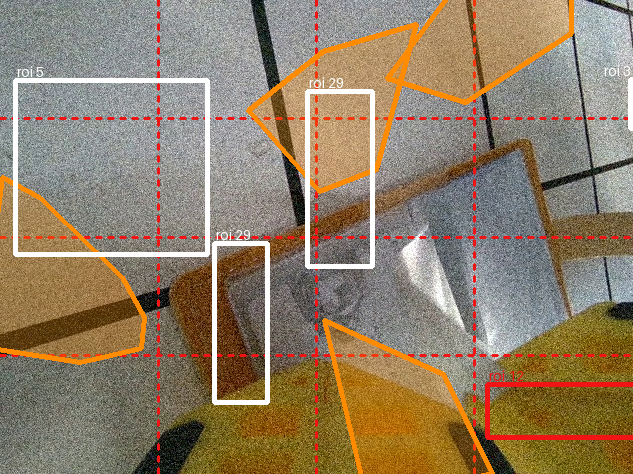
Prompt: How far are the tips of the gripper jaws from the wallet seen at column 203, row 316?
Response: I'd put it at 32 mm.

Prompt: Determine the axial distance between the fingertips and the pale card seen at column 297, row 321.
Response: About 11 mm, forward only.

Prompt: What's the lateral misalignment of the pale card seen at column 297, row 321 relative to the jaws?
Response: Probably 6 mm left.

